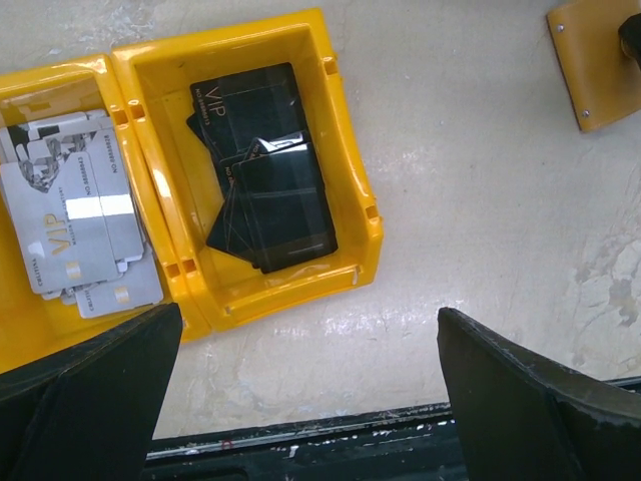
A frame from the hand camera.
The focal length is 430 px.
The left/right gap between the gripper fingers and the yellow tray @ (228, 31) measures 48 mm left.
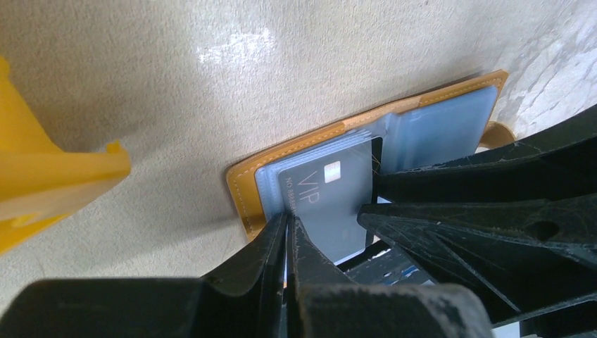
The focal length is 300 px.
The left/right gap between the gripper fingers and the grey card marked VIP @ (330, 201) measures 22 mm right.
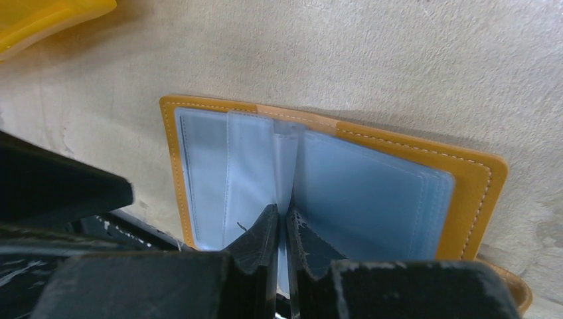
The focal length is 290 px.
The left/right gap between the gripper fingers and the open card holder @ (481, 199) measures 70 mm right.
